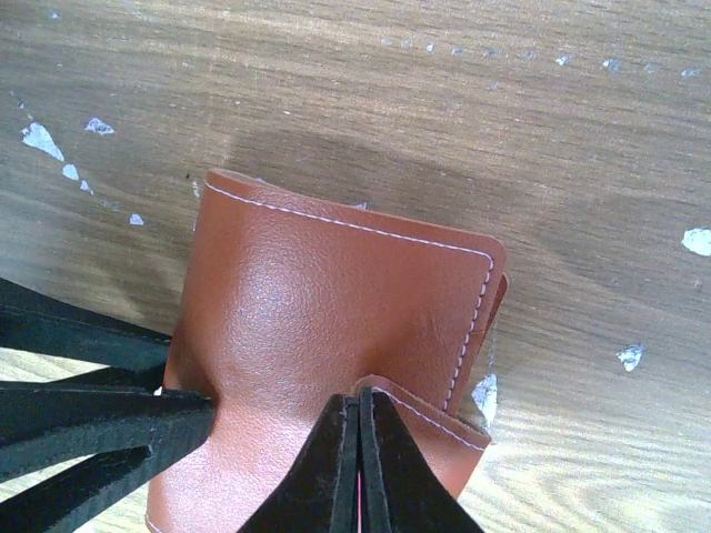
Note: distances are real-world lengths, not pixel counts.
The distance from pixel (533, 136) to pixel (231, 368) is 91 millimeters.
In this image, the depth of pixel (640, 132) is roughly 96 millimeters.
The depth of pixel (533, 136) is 100 millimeters.
The distance of pixel (614, 99) from pixel (484, 101) is about 28 millimeters.
